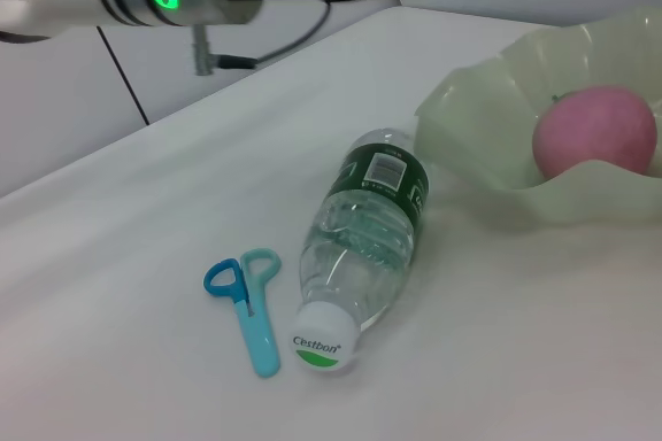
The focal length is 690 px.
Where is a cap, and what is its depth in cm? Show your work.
Position in the image: (325, 332)
Opposite edges: (313, 369), (334, 304)
Apparent size = sqrt((334 - 313)^2 + (369 - 304)^2) = 68 px
Physical size ≈ 3.4 cm
Depth = focal length * physical size / apparent size = 690 * 3.4 / 68 = 34.5 cm
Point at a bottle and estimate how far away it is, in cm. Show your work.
Position in the image: (359, 245)
Opposite edges: (309, 236), (410, 263)
Apparent size = sqrt((410 - 309)^2 + (263 - 236)^2) = 105 px
Physical size ≈ 5.8 cm
Depth = focal length * physical size / apparent size = 690 * 5.8 / 105 = 38.1 cm
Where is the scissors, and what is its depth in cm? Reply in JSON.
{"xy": [246, 292], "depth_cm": 44.0}
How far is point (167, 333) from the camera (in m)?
0.444
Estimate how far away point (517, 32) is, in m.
0.675
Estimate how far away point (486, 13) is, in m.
0.754
